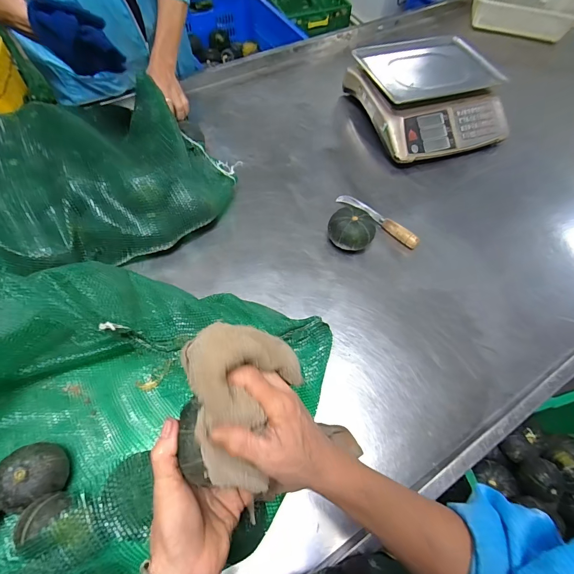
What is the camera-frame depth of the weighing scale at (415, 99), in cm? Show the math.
Edge pixels: (342, 81), (507, 81)
Actual span across the line of sight ≈ 43.6 cm
Span in pixels = 507 - 342 = 165 px
Focal length ≈ 330 px
Distance = focal length * actual span / span in pixels = 330 * 43.6 / 165 = 87.2 cm
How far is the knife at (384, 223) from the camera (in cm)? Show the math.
Edge pixels: (340, 195), (417, 245)
Actual span across the line of sight ≈ 20.1 cm
Span in pixels = sqrt((417 - 340)^2 + (245 - 195)^2) = 92 px
Distance = focal length * actual span / span in pixels = 330 * 20.1 / 92 = 72.1 cm
